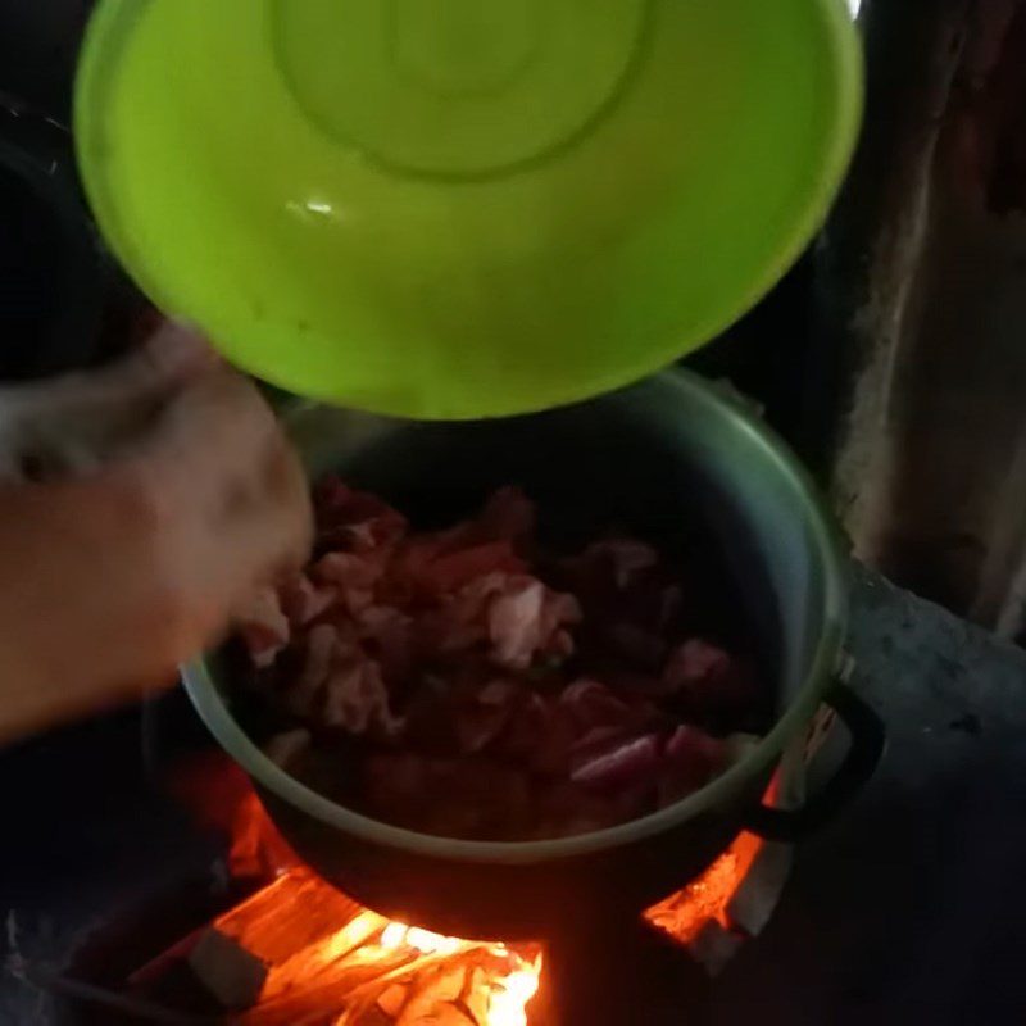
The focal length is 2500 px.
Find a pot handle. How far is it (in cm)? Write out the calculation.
Position in the image: (838, 782)
Edge pixels: (780, 840), (875, 713)
Apparent size = √((875 − 780)² + (840 − 713)²) = 159 px
Actual size ≈ 6.5 cm
Depth = focal length × actual size ÷ apparent size = 2500 × 6.5 ÷ 159 = 102.2 cm
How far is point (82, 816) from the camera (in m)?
1.19
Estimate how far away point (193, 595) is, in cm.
84.2
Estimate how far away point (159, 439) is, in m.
0.87
